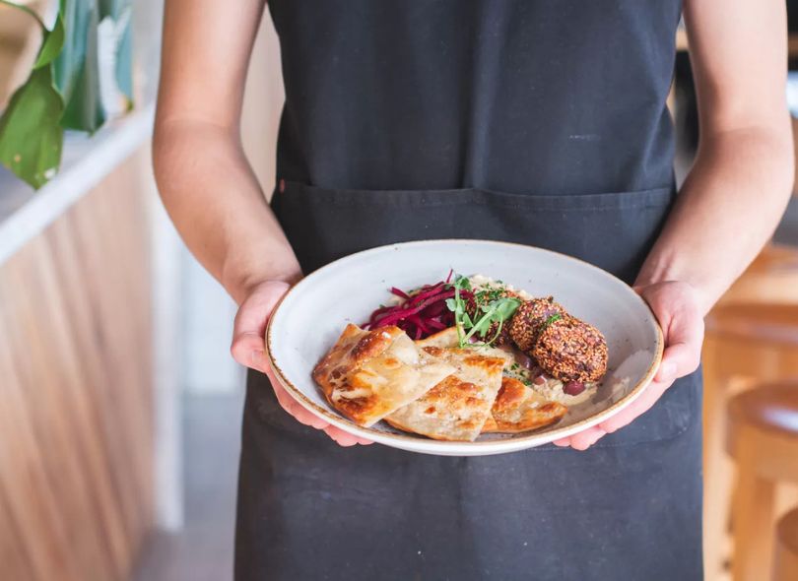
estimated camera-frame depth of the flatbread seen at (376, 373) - 95.1 cm
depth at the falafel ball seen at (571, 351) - 96.0 cm
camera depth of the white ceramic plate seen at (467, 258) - 104.8 cm
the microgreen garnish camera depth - 101.1 cm
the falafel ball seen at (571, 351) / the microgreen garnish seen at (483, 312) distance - 8.0 cm
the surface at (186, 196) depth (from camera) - 112.1 cm
